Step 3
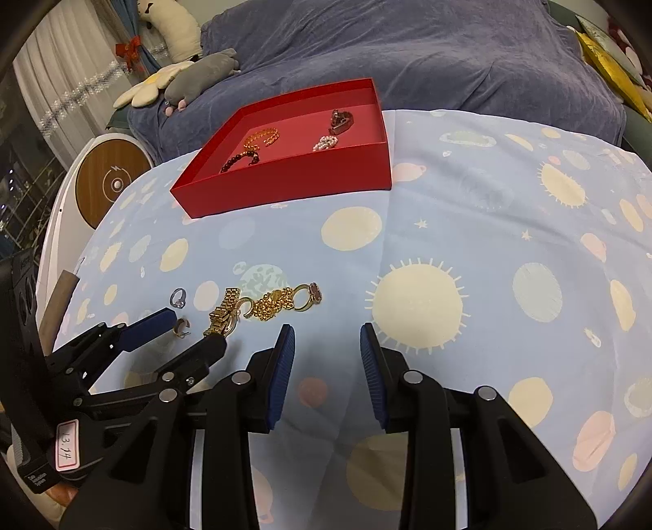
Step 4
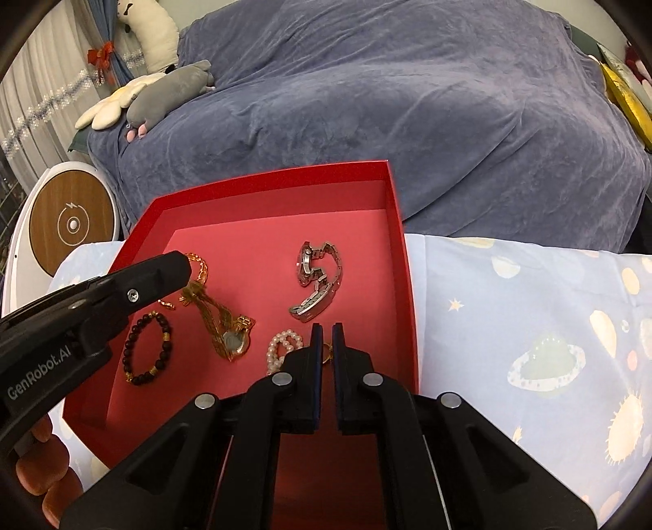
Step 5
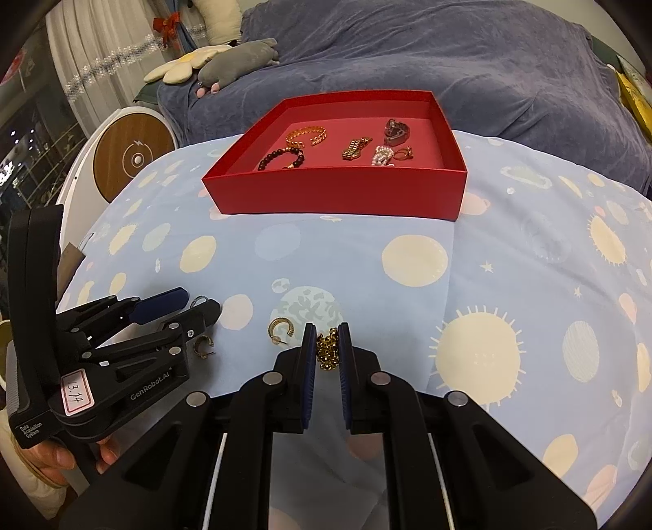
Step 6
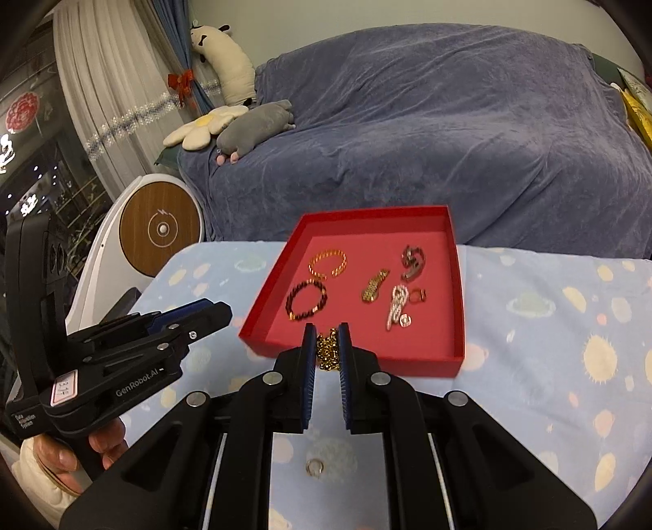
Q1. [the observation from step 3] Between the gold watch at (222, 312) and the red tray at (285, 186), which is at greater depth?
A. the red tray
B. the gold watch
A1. A.

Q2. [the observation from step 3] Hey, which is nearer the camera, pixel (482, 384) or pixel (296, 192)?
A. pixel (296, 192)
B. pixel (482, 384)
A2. B.

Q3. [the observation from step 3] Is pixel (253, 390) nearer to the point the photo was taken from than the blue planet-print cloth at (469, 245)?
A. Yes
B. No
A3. A.

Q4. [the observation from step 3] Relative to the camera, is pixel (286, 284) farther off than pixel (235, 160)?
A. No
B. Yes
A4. A.

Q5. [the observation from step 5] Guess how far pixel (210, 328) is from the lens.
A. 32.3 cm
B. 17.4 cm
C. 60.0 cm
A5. B.

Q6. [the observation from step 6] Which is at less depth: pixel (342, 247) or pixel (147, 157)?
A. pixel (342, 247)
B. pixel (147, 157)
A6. A.

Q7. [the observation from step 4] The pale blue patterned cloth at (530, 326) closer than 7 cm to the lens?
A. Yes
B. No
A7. B.

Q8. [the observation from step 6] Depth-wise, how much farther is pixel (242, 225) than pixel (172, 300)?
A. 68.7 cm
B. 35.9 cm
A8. A.

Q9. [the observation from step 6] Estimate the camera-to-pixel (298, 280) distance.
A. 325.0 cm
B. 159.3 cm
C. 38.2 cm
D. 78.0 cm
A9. C.

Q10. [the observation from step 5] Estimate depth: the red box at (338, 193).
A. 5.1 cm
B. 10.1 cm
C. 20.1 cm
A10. C.

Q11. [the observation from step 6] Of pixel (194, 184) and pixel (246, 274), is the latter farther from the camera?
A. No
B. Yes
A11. A.

